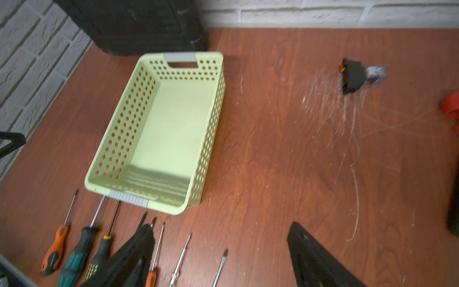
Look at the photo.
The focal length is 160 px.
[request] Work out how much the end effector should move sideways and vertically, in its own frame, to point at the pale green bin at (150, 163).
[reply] left: 0.172 meters and down: 0.120 meters
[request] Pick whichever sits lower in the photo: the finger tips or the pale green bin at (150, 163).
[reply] the finger tips
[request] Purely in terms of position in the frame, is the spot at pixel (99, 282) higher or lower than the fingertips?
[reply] lower
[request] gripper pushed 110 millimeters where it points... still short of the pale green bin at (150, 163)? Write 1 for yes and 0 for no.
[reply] 1
